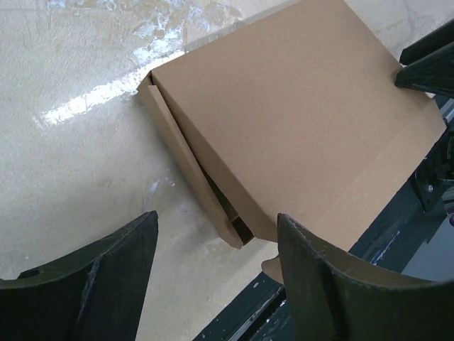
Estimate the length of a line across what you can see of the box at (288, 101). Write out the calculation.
Physical size ≈ 16.2 cm
Opposite edges: (246, 26), (362, 233)
Size in the image = √((362 - 246)² + (233 - 26)²) = 237 px
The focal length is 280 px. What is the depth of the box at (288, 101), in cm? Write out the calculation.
Depth = focal length · physical size / size in the image = 280 · 16.2 / 237 = 19.1 cm
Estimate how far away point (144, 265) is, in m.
0.124
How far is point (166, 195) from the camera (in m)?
0.207
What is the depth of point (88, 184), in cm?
18.1
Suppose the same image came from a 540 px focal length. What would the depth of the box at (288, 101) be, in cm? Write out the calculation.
Depth = focal length · physical size / size in the image = 540 · 16.2 / 237 = 36.9 cm
